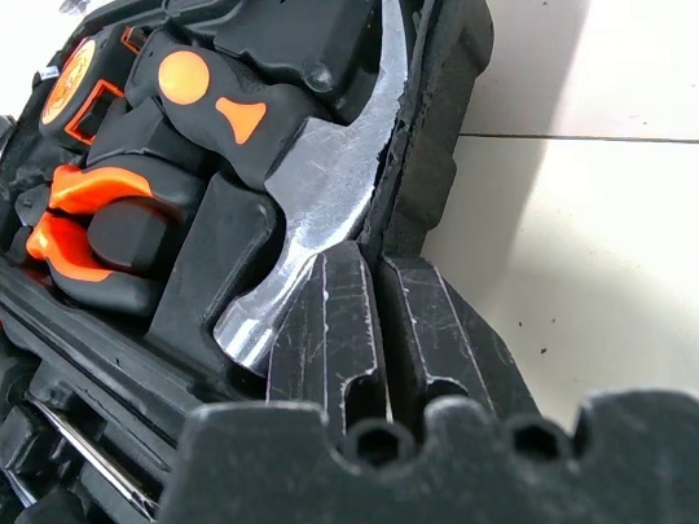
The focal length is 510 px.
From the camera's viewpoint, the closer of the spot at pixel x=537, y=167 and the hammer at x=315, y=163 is the hammer at x=315, y=163.
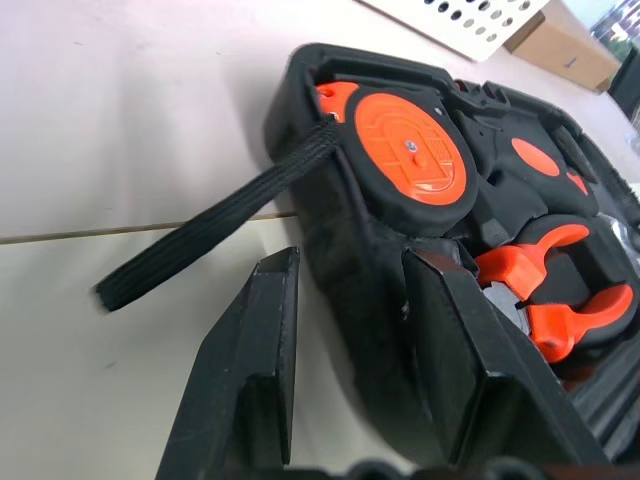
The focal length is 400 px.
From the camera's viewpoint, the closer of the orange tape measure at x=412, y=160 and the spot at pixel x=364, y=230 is the spot at pixel x=364, y=230.
